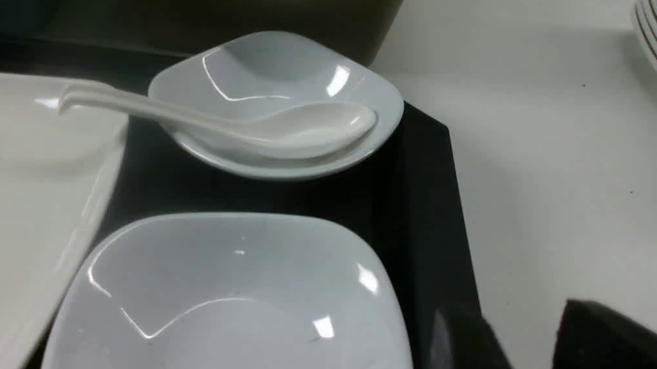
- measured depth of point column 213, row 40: 0.404 metres.
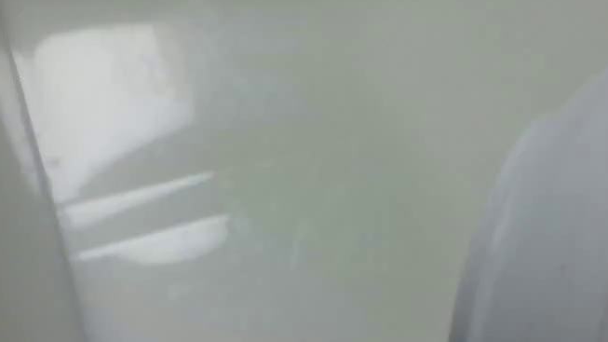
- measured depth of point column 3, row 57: 0.339 metres.
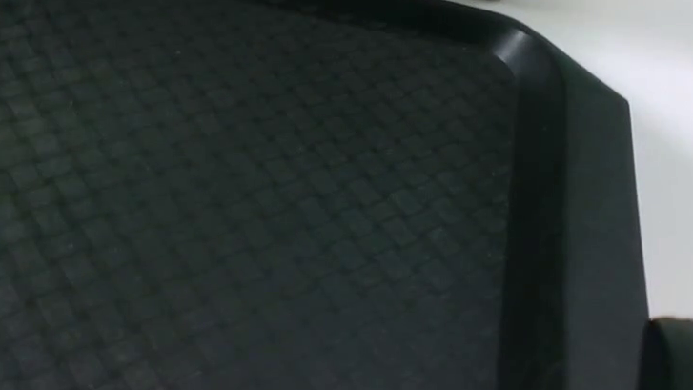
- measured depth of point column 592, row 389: 0.229 metres.
